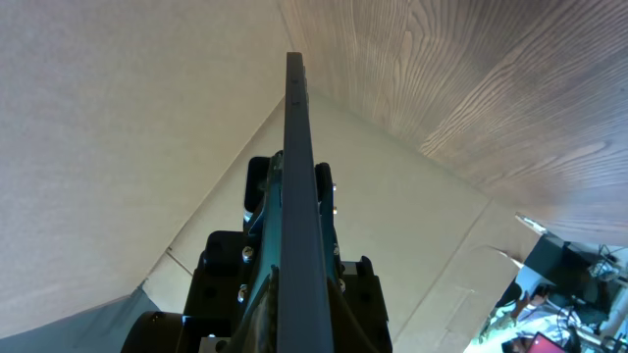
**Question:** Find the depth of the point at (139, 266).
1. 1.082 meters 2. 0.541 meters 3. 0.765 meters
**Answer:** 3. 0.765 meters

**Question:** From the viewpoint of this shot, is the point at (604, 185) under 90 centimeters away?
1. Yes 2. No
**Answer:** 1. Yes

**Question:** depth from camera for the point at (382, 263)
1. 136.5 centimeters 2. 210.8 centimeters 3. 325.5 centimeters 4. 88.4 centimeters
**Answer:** 4. 88.4 centimeters

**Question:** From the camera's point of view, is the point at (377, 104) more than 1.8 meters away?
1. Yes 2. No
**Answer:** 2. No

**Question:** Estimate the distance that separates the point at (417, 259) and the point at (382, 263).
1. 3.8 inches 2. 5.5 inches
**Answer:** 1. 3.8 inches

